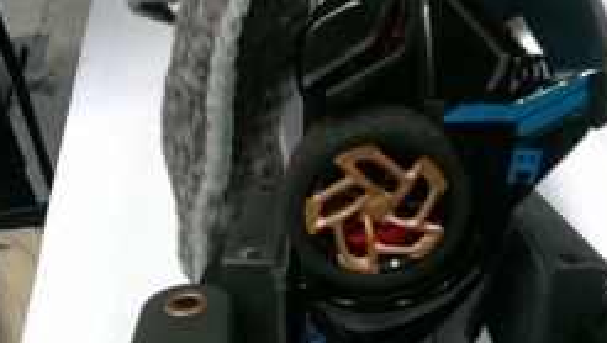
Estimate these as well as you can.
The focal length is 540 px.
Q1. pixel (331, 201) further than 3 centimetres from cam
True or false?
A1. true

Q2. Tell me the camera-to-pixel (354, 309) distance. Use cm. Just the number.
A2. 7.7

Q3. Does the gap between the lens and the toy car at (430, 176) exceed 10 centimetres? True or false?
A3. false

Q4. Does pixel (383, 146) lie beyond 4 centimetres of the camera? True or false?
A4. true

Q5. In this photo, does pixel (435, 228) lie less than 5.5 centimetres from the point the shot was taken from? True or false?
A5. false

